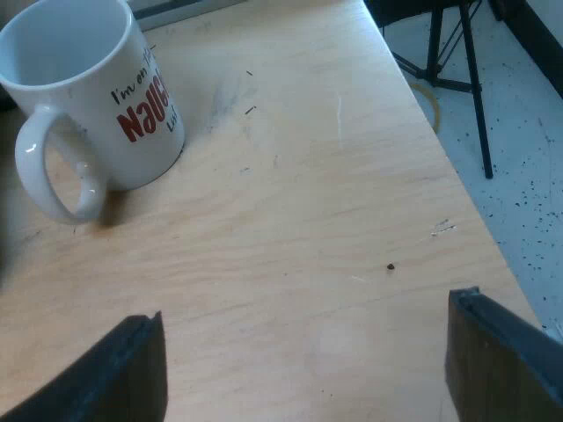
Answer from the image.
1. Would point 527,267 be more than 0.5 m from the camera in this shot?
yes
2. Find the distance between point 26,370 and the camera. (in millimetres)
299 mm
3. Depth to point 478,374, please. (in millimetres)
98 mm
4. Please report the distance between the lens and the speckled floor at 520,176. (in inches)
49.1 in
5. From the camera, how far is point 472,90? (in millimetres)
1238 mm
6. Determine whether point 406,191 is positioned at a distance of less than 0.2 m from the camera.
no
